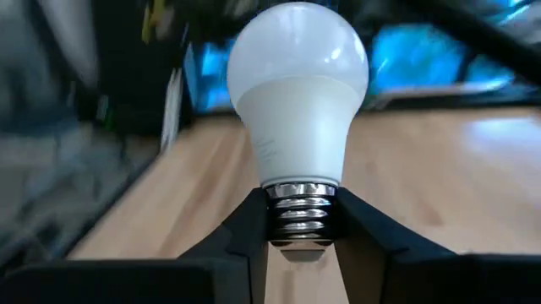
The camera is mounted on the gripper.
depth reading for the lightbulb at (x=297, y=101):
100 mm
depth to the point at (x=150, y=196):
447 mm
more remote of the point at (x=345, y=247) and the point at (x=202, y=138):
the point at (x=202, y=138)
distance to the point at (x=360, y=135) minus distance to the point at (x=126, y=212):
174 mm
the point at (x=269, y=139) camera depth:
102 mm
